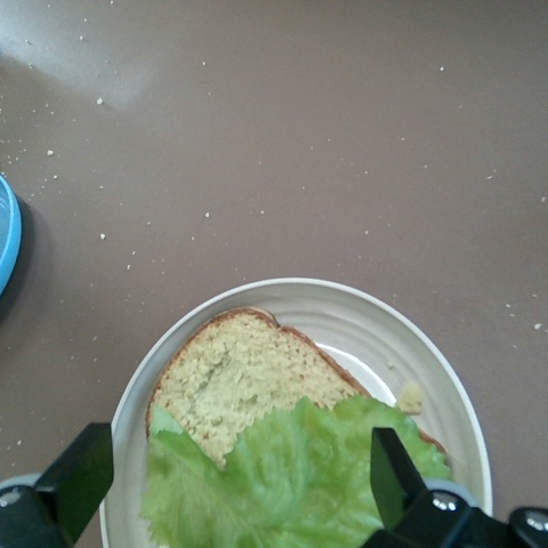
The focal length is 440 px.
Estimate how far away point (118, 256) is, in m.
0.344
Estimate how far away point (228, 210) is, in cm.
32.8
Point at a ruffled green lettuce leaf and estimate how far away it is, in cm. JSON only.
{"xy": [292, 488], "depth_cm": 20.1}
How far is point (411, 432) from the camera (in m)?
0.206
